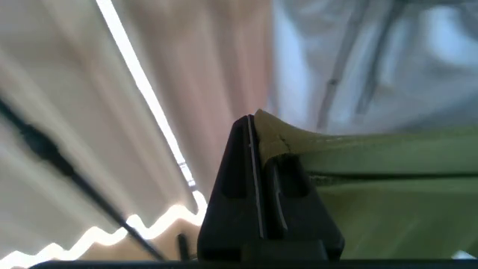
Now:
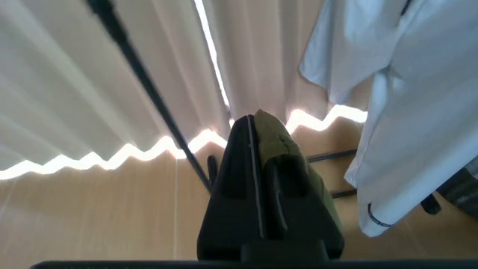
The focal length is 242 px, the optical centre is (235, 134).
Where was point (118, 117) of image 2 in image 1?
[79, 205]
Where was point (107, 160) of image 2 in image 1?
[68, 249]
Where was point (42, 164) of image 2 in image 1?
out of view
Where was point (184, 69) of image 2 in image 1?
[144, 155]
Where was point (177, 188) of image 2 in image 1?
out of view
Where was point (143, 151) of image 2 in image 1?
[110, 233]
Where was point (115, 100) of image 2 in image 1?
[75, 190]
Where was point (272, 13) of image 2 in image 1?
[221, 101]
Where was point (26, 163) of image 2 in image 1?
out of view
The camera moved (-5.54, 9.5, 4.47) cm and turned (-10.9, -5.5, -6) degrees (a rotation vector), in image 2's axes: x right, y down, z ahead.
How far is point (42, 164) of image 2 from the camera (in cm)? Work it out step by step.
In image 1: out of view, so can't triangulate
Depth by eye ≈ 112.5 cm
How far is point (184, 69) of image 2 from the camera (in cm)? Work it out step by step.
In image 1: (144, 155)
Lens distortion: small
Corrected for the turn = (144, 155) rotated by (10.9, 5.5, 6) degrees = (170, 101)
Parallax in y = 101 - 69 = 32 px
Pixels from centre = 101 - 134 = -33 px
Depth = (focal length · move down - pixels from centre · move ahead) / parallax = (242 · 9.5 - (-33) · 4.47) / 32 = (2299 - (-147.51)) / 32 = 2446.51 / 32 = 76.5 cm
